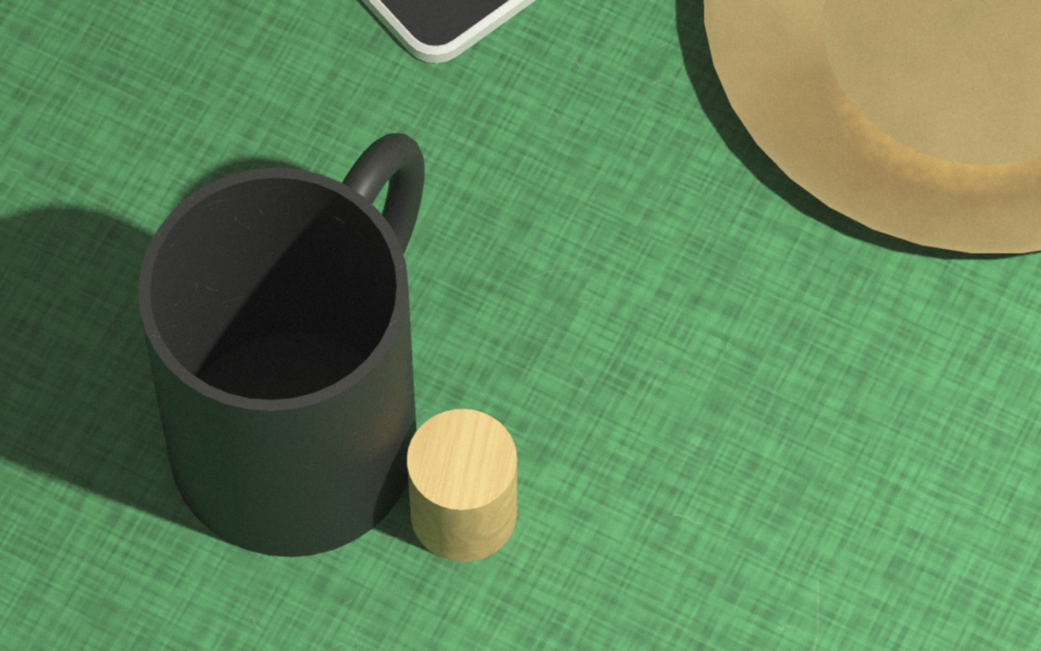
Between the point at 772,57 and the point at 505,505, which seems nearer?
the point at 505,505

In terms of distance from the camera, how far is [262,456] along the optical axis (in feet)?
3.535

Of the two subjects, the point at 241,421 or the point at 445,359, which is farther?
the point at 445,359

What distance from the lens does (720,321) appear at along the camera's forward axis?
3.843 feet

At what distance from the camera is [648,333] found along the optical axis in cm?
117.0

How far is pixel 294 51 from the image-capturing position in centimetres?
120.9

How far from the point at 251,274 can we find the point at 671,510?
134 millimetres

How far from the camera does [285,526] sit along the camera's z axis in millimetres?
1120

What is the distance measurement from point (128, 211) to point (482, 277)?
0.342 ft

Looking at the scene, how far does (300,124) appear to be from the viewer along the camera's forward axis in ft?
3.932

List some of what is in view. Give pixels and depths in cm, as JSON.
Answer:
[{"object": "cylinder", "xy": [463, 485], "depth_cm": 110.9}]

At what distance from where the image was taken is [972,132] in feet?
3.913

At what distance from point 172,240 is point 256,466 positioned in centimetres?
6.4

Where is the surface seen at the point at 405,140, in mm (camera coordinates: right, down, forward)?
(-31, -50, 1108)

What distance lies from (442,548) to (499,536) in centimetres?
1.6

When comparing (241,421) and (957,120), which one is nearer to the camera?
(241,421)

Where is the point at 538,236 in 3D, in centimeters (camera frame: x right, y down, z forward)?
(0.5, -2.6, 118.3)

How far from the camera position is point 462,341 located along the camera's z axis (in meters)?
1.169
